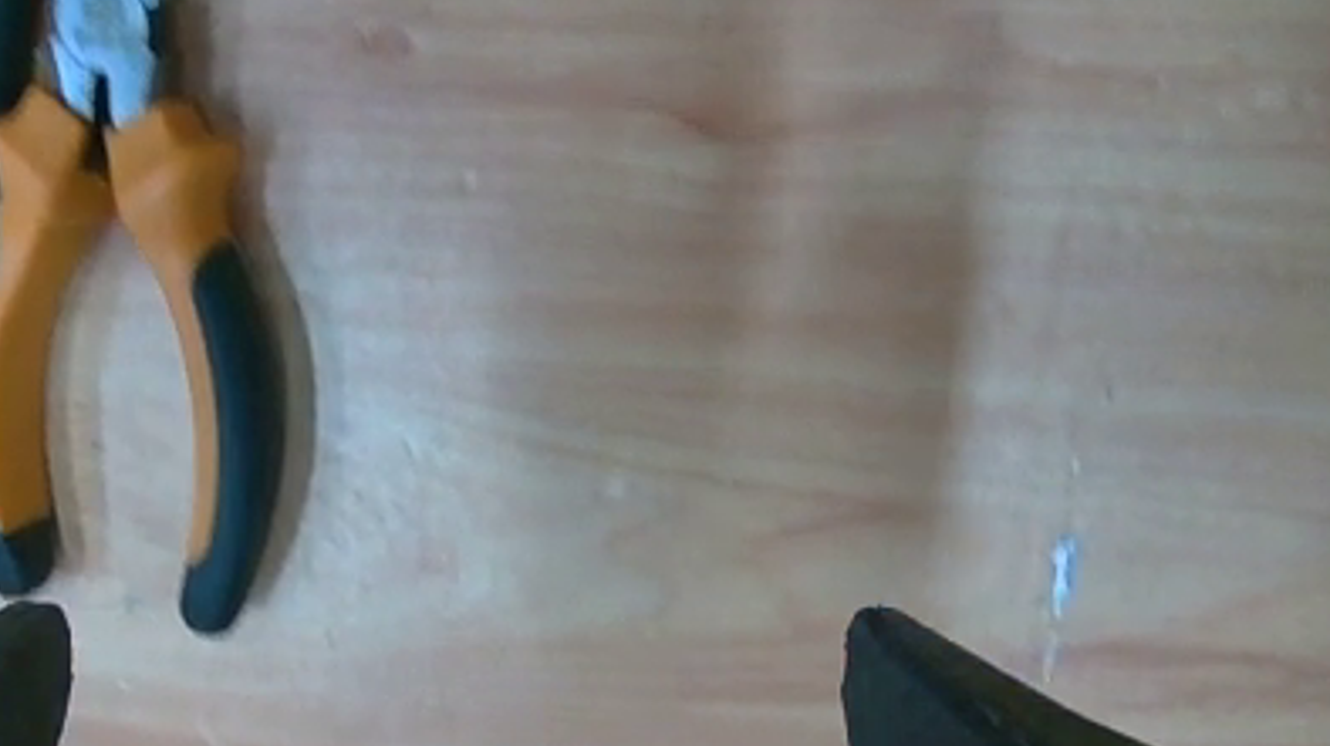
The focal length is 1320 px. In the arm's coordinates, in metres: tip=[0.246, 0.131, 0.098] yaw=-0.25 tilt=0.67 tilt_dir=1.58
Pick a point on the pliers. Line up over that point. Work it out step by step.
Pliers: at (99, 116)
Spot straight below the gripper: (565, 475)
Gap right in the image ≈ -0.076 m
Gap up in the image ≈ 0.061 m
Image right, in the arm's axes = (cos(yaw), sin(yaw)) = (cos(-0.25), sin(-0.25)) = (0.969, -0.247)
Image up, in the arm's axes = (-sin(yaw), cos(yaw)) = (0.247, 0.969)
Move = gap right * image right + gap up * image up = -0.076 * (0.969, -0.247) + 0.061 * (0.247, 0.969) = (-0.059, 0.078) m
New position = tip + move = (0.246, 0.131) + (-0.059, 0.078) = (0.187, 0.209) m
Distance to move = sqrt((-0.059)^2 + 0.078^2) = 0.098 m
Lined up before moving (within 0.02 m)? 0.098 >= 0.02, so no
